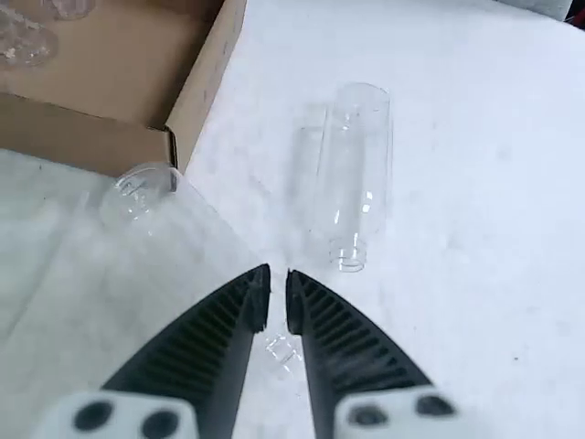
Q1. Determine whether the point at (x=348, y=33) is located at a distance greater than 90 centimetres from the camera.
A. No
B. Yes
A1. A. No

Q2. Determine whether the point at (x=556, y=390) is located at a distance greater than 16 centimetres from the camera.
A. No
B. Yes
A2. B. Yes

Q3. Determine whether the point at (x=515, y=155) is located at a distance greater than 16 centimetres from the camera.
A. Yes
B. No
A3. A. Yes

Q4. Determine whether the point at (x=290, y=79) is located at a distance greater than 17 centimetres from the camera.
A. No
B. Yes
A4. B. Yes

Q5. Determine whether the point at (x=380, y=50) is located at a distance greater than 20 centimetres from the camera.
A. Yes
B. No
A5. A. Yes

Q6. Determine whether the point at (x=184, y=142) is located at a distance greater than 40 centimetres from the camera.
A. Yes
B. No
A6. B. No

